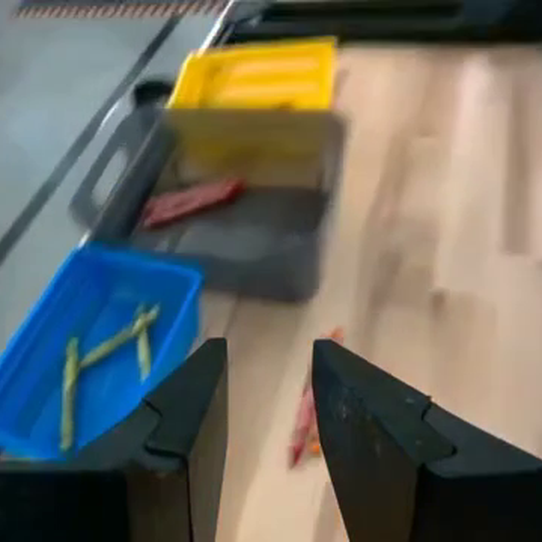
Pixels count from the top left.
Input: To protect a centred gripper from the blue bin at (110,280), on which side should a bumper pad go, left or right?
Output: Left.
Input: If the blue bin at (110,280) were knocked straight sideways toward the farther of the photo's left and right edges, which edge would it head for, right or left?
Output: Right.
